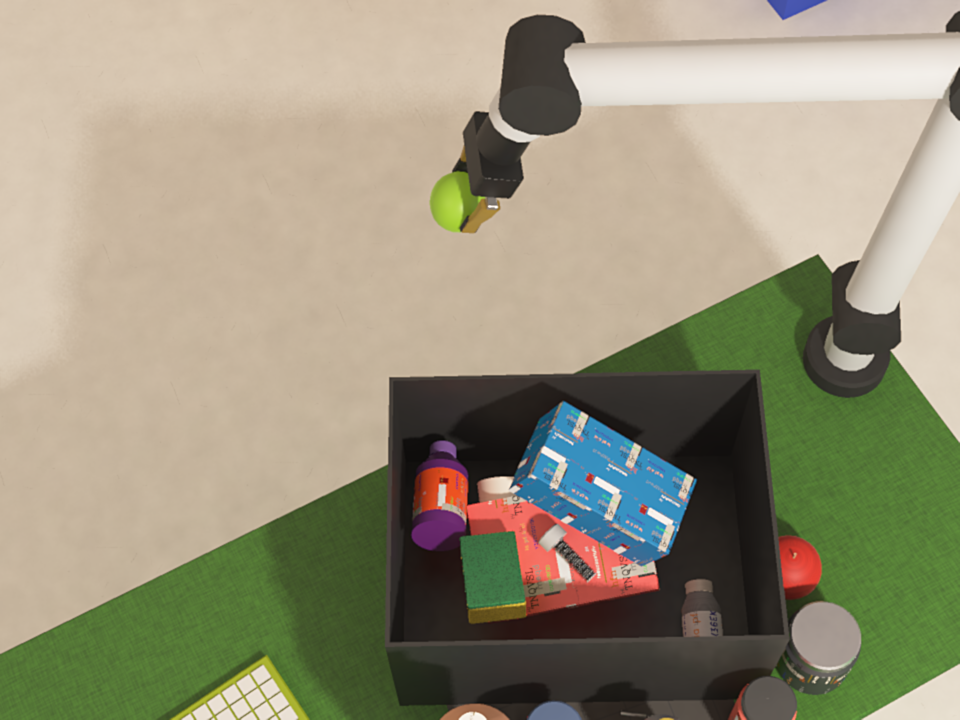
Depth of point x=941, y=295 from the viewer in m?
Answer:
2.71 meters
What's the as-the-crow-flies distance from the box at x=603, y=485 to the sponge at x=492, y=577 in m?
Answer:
0.16 meters
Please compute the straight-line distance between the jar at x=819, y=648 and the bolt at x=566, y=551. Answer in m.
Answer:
0.29 meters
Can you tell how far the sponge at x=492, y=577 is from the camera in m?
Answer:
1.63 meters
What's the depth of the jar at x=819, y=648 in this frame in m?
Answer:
1.65 meters
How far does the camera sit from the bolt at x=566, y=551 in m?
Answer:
1.66 meters
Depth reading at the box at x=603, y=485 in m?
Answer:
1.60 meters
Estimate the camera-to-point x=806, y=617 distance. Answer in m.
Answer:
1.66 meters
